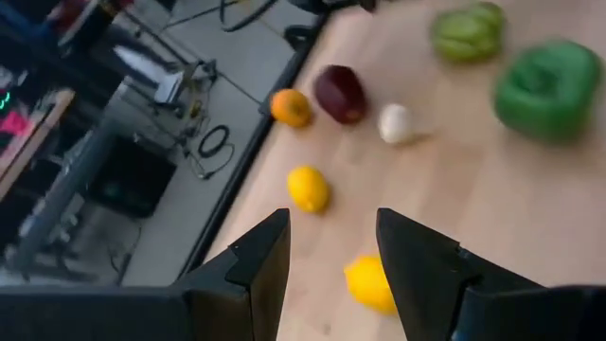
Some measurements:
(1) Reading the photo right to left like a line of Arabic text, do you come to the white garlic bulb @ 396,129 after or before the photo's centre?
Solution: before
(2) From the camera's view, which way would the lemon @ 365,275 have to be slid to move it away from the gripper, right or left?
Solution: right
